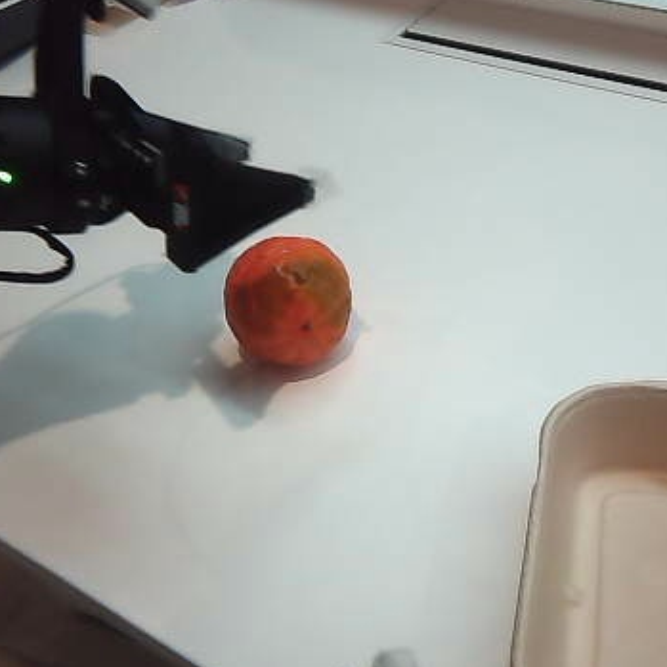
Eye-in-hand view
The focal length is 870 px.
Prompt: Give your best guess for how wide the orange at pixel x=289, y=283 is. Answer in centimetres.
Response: To grasp the orange at pixel x=289, y=283, the gripper must open about 7.1 centimetres.

